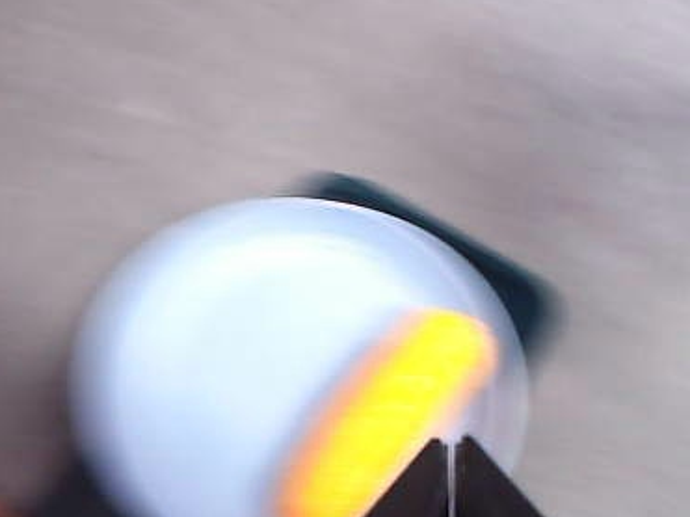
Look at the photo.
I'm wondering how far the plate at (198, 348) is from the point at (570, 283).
21.6 centimeters

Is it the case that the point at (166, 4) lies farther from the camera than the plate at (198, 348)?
Yes

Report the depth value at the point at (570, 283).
49.3 centimeters

